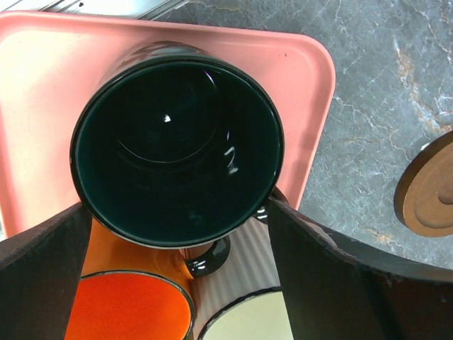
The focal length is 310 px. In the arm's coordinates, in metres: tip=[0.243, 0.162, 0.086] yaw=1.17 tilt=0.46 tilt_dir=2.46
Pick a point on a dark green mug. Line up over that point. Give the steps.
Dark green mug: pixel (178, 149)
Spot straight below the gripper: (169, 175)
Offset right in the image ≈ 0.008 m
Offset up in the image ≈ 0.009 m
Image right, in the arm's axes = (cos(yaw), sin(yaw)) = (cos(1.17), sin(1.17)) = (0.390, 0.921)
Image up, in the arm's axes = (-sin(yaw), cos(yaw)) = (-0.921, 0.390)
Move = offset right × image right + offset up × image up = 0.008 × (0.390, 0.921) + 0.009 × (-0.921, 0.390) = (-0.005, 0.011) m
Goal = tip + move = (0.243, 0.162) + (-0.005, 0.011) = (0.238, 0.173) m
Length of the move = √((-0.005)² + 0.011²) = 0.012 m
Lined up already (within 0.02 m)? 0.012 < 0.02, so yes
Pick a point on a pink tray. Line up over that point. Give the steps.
Pink tray: pixel (42, 56)
Spot straight below the gripper: (169, 175)
Offset right in the image ≈ -0.068 m
Offset up in the image ≈ 0.066 m
Image right, in the arm's axes = (cos(yaw), sin(yaw)) = (cos(1.17), sin(1.17)) = (0.390, 0.921)
Image up, in the arm's axes = (-sin(yaw), cos(yaw)) = (-0.921, 0.390)
Move = offset right × image right + offset up × image up = -0.068 × (0.390, 0.921) + 0.066 × (-0.921, 0.390) = (-0.087, -0.037) m
Goal = tip + move = (0.243, 0.162) + (-0.087, -0.037) = (0.156, 0.125) m
Length of the move = √((-0.087)² + (-0.037)²) = 0.095 m
Lined up already (within 0.02 m)? 0.095 ≥ 0.02, so no
